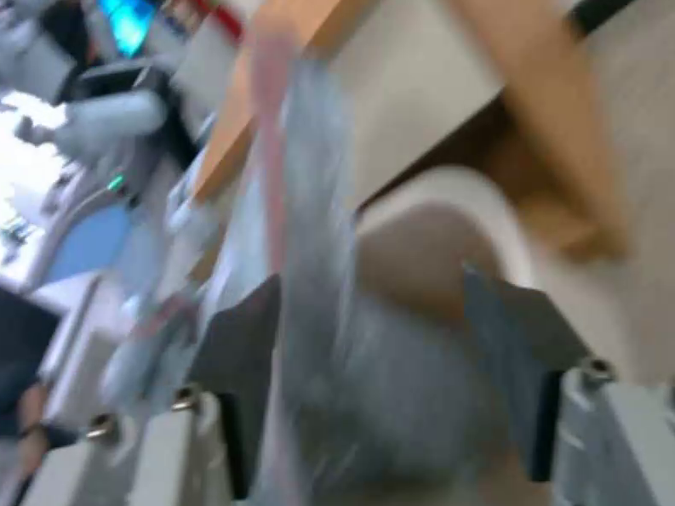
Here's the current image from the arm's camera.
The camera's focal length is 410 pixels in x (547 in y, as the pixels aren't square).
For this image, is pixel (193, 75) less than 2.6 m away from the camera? Yes.
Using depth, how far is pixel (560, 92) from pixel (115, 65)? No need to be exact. ~191 cm
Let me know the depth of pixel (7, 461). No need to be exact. It's roughly 142 cm from the lens.
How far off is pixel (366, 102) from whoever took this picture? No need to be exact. The depth is 45 cm.
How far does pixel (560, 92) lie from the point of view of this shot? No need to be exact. About 49 cm.
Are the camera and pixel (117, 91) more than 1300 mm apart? Yes.
